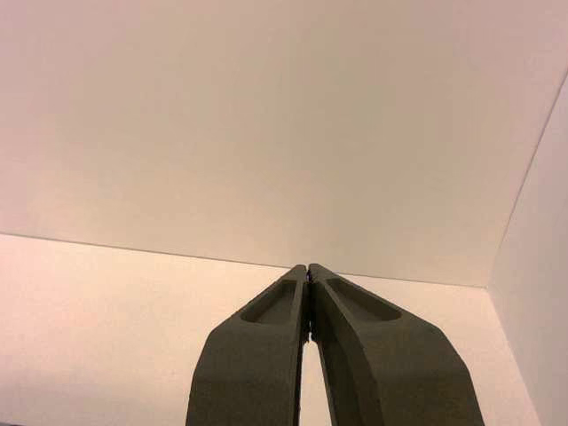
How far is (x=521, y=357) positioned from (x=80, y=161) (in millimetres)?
750

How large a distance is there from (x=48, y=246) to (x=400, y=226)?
65.4cm

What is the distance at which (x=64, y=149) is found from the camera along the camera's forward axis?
636 mm

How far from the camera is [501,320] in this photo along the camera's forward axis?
58.8 centimetres

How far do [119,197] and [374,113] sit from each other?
457 millimetres

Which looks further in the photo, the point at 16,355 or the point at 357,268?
the point at 357,268

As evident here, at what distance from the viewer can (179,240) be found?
69.6cm

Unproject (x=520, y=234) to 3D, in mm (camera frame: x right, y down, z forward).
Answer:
(355, 33, 562)

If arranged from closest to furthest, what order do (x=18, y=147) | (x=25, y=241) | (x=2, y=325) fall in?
(x=2, y=325) < (x=18, y=147) < (x=25, y=241)

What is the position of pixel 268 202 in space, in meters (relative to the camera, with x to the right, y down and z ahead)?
(-0.026, -0.017, 0.632)

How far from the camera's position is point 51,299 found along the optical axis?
1.978 feet

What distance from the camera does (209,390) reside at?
0.226 ft

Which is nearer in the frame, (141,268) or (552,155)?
(552,155)

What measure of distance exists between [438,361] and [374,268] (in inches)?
24.10

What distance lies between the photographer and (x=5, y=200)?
0.707 m

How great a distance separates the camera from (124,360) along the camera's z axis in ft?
1.689

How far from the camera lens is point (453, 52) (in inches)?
19.27

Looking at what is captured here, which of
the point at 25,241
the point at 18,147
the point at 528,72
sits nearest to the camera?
the point at 528,72

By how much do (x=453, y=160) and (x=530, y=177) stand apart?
0.372 ft

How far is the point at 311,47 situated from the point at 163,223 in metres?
0.392

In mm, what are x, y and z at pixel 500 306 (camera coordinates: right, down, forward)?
(347, 151, 601)

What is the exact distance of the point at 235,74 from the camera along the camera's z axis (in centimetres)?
53.6
